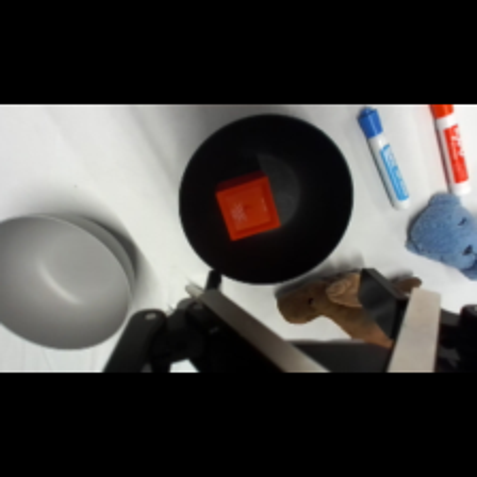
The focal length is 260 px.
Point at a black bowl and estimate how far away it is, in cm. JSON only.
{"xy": [309, 177], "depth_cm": 29.4}
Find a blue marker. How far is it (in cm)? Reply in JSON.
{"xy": [369, 120], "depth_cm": 27.1}
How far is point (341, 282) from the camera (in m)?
0.309
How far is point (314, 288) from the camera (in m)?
0.325
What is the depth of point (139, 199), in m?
0.316
